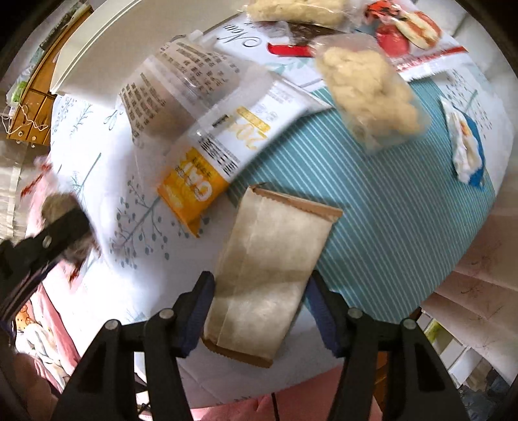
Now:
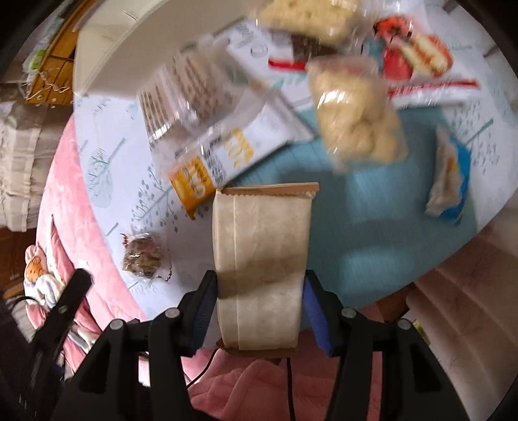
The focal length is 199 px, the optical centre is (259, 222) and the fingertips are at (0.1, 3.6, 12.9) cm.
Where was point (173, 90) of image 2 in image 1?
[164, 71]
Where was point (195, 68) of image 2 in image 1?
[190, 47]
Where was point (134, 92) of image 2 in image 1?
[115, 95]
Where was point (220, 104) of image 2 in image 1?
[224, 76]
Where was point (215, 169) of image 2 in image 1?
[220, 157]
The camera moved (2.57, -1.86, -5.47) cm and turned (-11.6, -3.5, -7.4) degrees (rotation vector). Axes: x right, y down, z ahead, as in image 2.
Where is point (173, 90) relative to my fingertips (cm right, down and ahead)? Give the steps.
Same point in image 1: (164, 71)
Lens distortion: too large to triangulate
Depth by eye ≈ 12.8 cm
Right of the camera ≈ -7.3 cm
Down from the camera ≈ -11.1 cm
Offset = (right, down, depth) - fingertips = (-7.3, -11.1, 12.8) - (0.1, 3.6, 12.9) = (-7.4, -14.7, -0.1) cm
Between the fingers? no
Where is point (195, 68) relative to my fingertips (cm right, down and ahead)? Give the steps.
Same point in image 1: (190, 47)
Lens distortion: too large to triangulate
Depth by eye ≈ 12.3 cm
Right of the camera ≈ -5.5 cm
Down from the camera ≈ -13.0 cm
Offset = (right, down, depth) - fingertips = (-5.5, -13.0, 12.3) - (0.1, 3.6, 12.9) = (-5.6, -16.6, -0.6) cm
Between the fingers? no
